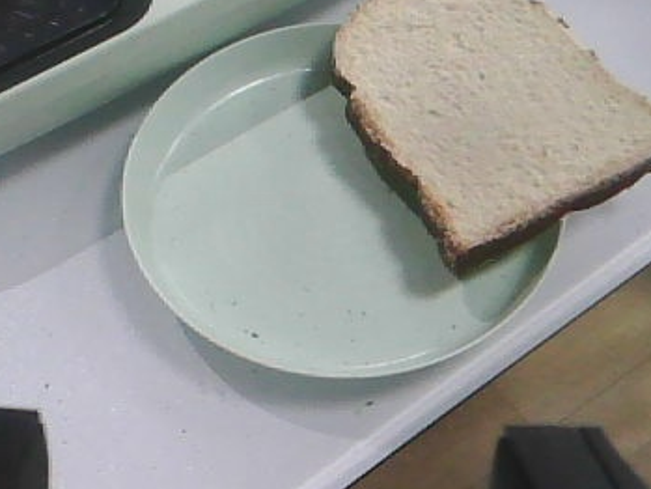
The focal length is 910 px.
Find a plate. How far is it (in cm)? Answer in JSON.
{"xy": [269, 234], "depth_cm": 39.0}
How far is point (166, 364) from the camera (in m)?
0.364
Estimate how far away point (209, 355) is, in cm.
36.5
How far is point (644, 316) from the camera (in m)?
1.254
